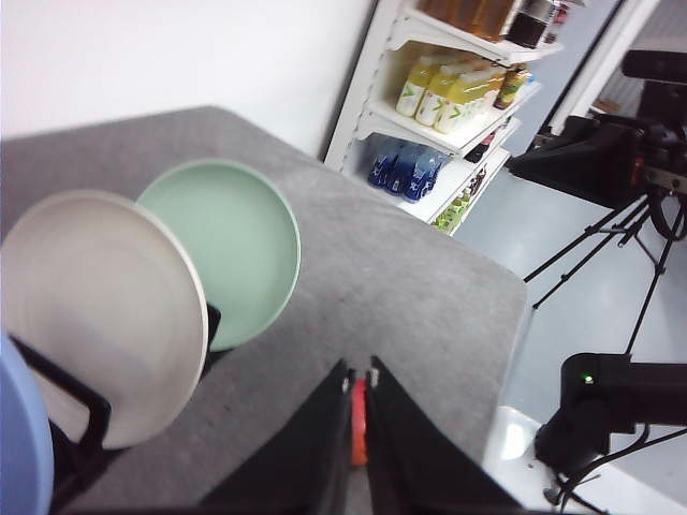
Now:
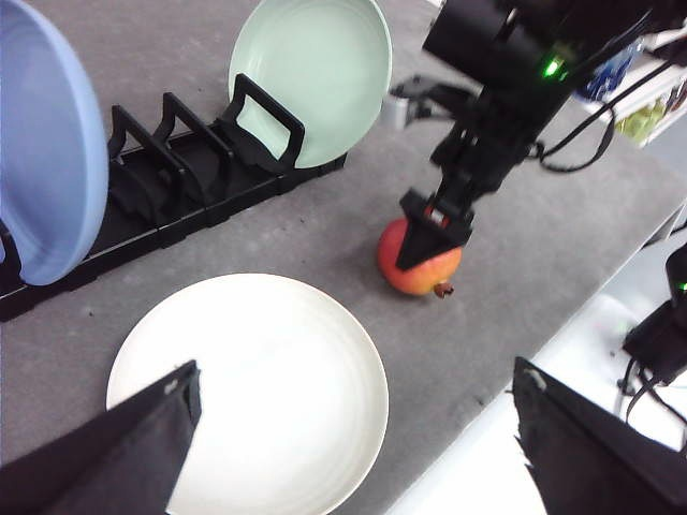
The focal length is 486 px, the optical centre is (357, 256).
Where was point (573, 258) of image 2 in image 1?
[471, 376]
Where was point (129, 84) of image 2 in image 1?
out of view
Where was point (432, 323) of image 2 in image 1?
hidden
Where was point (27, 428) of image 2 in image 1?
out of view
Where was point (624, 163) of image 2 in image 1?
[476, 273]
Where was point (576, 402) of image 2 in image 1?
on the gripper
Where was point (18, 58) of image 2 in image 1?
out of view
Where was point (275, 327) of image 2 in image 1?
out of view
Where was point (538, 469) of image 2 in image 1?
on the gripper
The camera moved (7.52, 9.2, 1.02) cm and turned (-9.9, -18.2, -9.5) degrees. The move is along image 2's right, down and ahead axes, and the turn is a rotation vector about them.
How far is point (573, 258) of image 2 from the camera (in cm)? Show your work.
Match in image 1: (471, 376)
Lens distortion: small
Without the rotation = (471, 376) rotated by (9.9, 18.2, 9.5) degrees = (628, 331)
Disparity in y = 331 − 258 = 73 px
Pixels from centre = 331 − 256 = 75 px
Depth = (focal length × move down − pixels from centre × move ahead) ÷ disparity = (486 × 9.2 − 75 × 1.02) ÷ 73 = (4471.2 − 76.5) ÷ 73 = 4394.7 ÷ 73 = 60.2 cm
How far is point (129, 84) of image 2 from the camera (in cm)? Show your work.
Match in image 1: out of view, so can't triangulate
Estimated depth ≈ 59.1 cm
